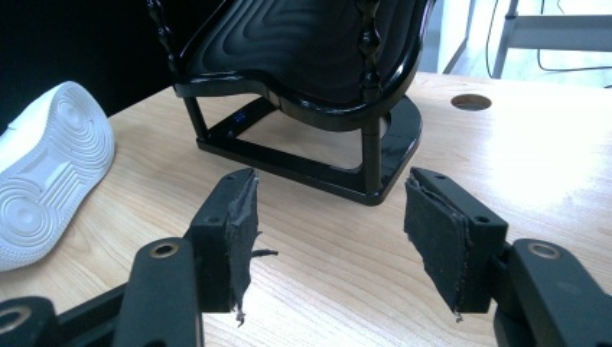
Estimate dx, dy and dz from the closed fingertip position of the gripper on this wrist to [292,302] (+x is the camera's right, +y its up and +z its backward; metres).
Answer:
(-0.019, -0.091, -0.124)

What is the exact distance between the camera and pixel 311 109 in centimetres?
25.5

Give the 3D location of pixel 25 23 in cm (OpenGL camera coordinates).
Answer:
(-52.8, 28.1, -59.0)

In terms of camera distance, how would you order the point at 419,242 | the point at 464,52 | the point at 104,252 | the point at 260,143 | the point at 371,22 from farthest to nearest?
the point at 464,52, the point at 260,143, the point at 104,252, the point at 371,22, the point at 419,242

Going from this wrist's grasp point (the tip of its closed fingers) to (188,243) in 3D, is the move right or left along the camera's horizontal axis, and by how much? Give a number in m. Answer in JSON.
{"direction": "left", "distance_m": 0.035}

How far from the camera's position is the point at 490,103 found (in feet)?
1.354

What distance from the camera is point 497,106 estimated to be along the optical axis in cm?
40.6

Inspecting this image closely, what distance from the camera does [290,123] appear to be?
1.465 feet

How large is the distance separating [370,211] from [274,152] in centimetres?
14.1

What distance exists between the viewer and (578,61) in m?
1.797

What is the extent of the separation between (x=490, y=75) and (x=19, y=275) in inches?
82.01

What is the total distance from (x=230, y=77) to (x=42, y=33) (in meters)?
0.560

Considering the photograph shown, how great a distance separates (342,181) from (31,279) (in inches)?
12.18

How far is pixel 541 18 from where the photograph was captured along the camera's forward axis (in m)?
1.384

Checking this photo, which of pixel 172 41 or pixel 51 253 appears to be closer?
pixel 51 253

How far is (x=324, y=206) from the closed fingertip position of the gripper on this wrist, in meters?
0.201

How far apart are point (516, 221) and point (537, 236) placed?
19 mm

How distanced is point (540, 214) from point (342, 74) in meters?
0.206

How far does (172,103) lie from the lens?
22.43 inches

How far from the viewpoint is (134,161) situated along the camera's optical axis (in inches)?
16.92

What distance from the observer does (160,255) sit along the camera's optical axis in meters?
0.065

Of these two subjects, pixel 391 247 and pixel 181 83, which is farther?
pixel 181 83

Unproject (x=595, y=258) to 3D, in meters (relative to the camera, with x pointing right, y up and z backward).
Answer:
(0.213, -0.063, -0.230)

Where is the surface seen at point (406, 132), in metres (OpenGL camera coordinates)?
(0.119, 0.048, -0.370)

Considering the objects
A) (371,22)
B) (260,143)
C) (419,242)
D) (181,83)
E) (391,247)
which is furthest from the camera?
(260,143)

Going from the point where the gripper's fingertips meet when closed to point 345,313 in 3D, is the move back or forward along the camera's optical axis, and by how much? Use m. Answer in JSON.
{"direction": "forward", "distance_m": 0.113}
